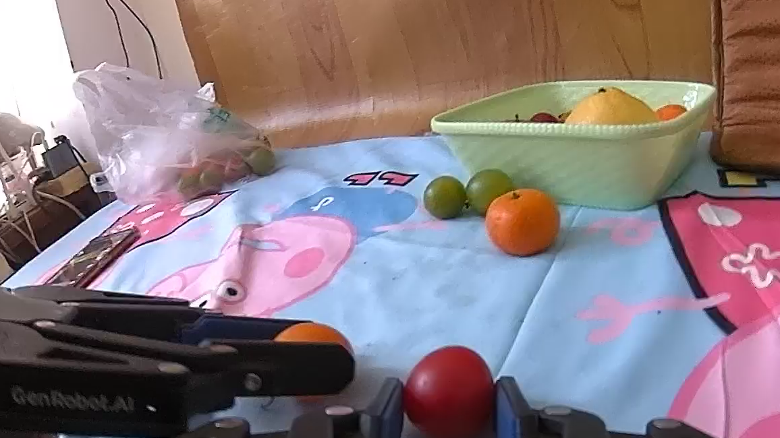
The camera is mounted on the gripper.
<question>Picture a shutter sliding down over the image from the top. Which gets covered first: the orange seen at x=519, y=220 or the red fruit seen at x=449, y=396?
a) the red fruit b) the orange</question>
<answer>b</answer>
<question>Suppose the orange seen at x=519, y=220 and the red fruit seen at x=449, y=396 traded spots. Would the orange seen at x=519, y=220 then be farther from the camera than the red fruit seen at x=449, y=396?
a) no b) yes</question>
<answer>a</answer>
